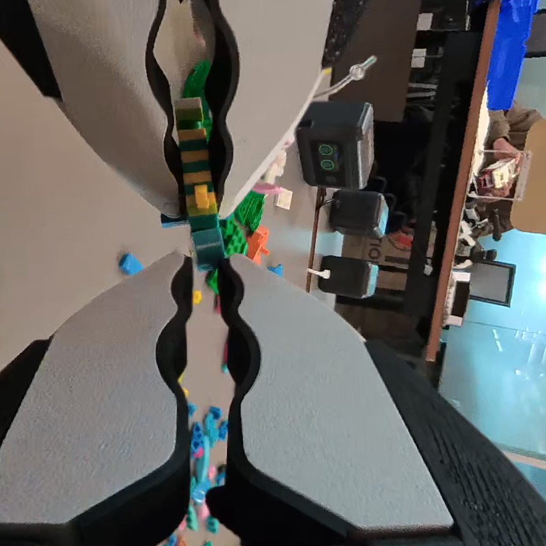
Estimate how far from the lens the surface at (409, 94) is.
3.91 metres.

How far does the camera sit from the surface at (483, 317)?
3.91 metres.

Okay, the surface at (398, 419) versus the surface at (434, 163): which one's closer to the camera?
The surface at (398, 419).

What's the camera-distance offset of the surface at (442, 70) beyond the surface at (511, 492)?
1.63 metres.

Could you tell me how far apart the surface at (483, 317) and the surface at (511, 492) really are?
4.13 metres.

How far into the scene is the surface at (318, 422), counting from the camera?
0.08 metres.

